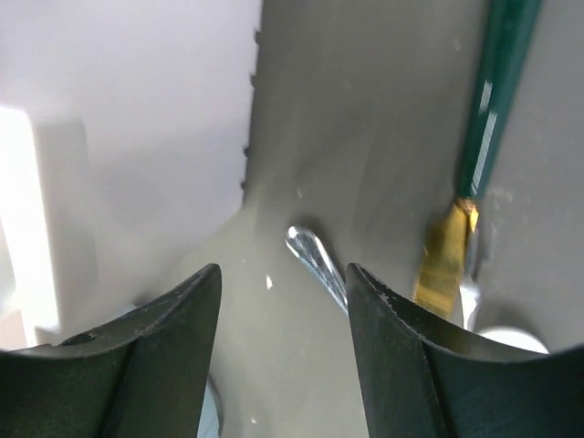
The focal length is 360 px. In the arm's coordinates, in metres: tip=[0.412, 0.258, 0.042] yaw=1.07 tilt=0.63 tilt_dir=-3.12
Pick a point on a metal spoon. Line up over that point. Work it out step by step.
Metal spoon: pixel (303, 242)
Spot straight below the gripper: (299, 251)
Offset right in the picture ≈ 0.002 m
Offset up in the picture ≈ 0.005 m
Picture right, in the arm's axes = (cos(yaw), sin(yaw)) = (cos(1.07), sin(1.07)) = (0.480, 0.877)
Picture up, in the arm's axes = (-sin(yaw), cos(yaw)) = (-0.877, 0.480)
Move = offset right * picture right + offset up * picture up = 0.002 * (0.480, 0.877) + 0.005 * (-0.877, 0.480) = (-0.003, 0.004) m
Target = tip + move = (0.412, 0.258) + (-0.003, 0.004) = (0.409, 0.262) m
Distance to move = sqrt((-0.003)^2 + 0.004^2) = 0.005 m
Lined up to begin with (within 0.02 m)? 0.005 < 0.02, so yes
